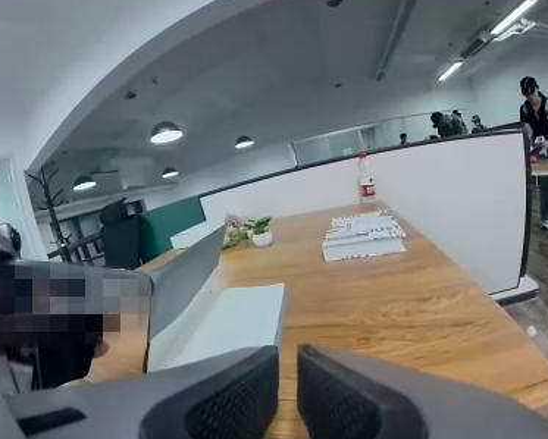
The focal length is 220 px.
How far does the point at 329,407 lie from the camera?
0.232 feet

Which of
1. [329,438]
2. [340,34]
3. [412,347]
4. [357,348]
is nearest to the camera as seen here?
[329,438]

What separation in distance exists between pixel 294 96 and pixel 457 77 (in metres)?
3.999

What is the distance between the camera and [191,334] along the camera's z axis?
285mm

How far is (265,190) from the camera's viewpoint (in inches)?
44.75

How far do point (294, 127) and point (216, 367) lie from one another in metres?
5.552

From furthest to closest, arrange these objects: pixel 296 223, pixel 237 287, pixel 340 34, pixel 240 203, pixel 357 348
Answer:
1. pixel 340 34
2. pixel 240 203
3. pixel 296 223
4. pixel 237 287
5. pixel 357 348

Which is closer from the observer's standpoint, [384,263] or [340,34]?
[384,263]

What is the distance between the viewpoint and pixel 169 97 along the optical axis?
12.346ft

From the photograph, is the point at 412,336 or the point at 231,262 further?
the point at 231,262

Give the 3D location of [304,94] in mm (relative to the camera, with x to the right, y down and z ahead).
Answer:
(692, -2947, 4894)

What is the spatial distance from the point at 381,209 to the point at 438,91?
18.436 feet

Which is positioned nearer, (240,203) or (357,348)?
(357,348)

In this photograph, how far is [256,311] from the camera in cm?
31.1

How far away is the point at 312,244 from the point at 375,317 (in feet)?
1.145

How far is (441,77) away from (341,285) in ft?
20.720

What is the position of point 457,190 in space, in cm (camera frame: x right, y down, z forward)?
(85.5, -15.5, 85.6)

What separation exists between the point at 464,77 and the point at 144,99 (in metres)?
6.920

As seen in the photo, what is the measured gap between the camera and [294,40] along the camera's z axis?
10.341ft

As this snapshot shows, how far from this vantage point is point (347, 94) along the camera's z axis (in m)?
4.720

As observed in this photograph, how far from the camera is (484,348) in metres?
0.135

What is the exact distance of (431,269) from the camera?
29.9 cm

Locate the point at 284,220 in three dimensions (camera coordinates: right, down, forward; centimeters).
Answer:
(4.6, 0.6, 100.6)
